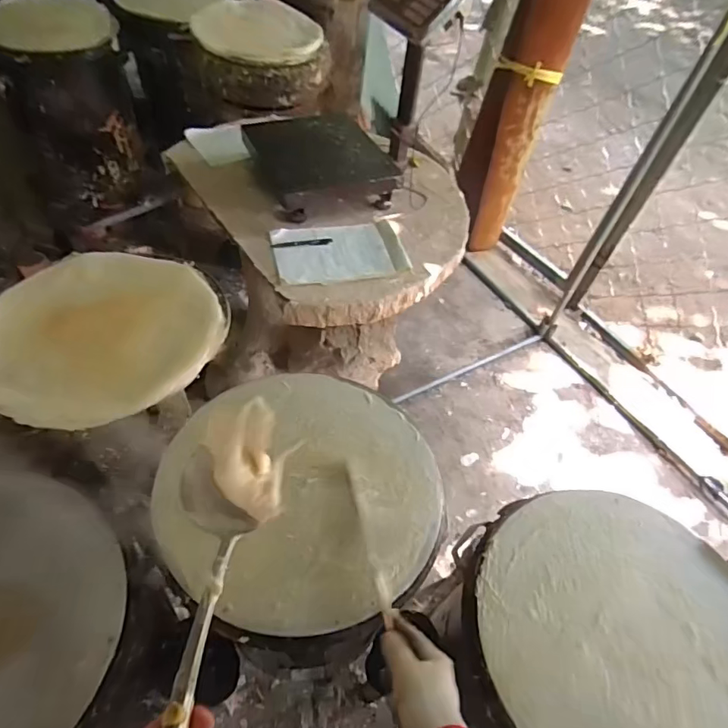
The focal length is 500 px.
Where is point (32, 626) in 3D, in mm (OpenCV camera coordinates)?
(-374, 297, 534)

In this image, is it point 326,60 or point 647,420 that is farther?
point 647,420

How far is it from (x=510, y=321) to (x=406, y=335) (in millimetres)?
487

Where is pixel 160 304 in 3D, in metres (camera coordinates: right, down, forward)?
(-0.368, -0.104, 0.907)

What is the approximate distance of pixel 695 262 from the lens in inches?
97.06

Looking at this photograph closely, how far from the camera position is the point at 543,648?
584mm

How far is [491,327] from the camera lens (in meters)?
2.172

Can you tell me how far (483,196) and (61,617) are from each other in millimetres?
2267

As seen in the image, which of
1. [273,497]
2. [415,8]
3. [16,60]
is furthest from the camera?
[16,60]

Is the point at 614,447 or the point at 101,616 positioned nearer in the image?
the point at 101,616

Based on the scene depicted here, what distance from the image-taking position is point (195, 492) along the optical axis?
1.611 ft

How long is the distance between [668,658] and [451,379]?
137.6cm

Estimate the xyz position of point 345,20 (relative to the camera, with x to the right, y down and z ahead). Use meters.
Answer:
(-0.074, -1.336, 2.081)

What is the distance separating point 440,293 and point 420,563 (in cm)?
173.2

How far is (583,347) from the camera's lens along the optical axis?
2.122m

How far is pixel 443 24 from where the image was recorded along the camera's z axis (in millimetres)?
1088

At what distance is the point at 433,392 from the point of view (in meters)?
1.858

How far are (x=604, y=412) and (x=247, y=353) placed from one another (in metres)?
1.353

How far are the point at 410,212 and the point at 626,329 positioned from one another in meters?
1.505

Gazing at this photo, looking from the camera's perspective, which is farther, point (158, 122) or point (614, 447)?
point (158, 122)

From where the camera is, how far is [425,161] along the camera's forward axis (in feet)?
4.940

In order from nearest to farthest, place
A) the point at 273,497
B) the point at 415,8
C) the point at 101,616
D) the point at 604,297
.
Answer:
the point at 273,497 < the point at 101,616 < the point at 415,8 < the point at 604,297

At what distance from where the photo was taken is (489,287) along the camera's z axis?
2390 mm
